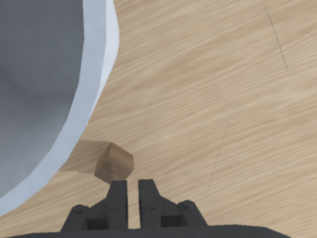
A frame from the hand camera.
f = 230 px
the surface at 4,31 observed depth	11 cm.
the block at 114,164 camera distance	13 cm.
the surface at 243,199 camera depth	18 cm.
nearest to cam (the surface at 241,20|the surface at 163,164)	The surface at 241,20.
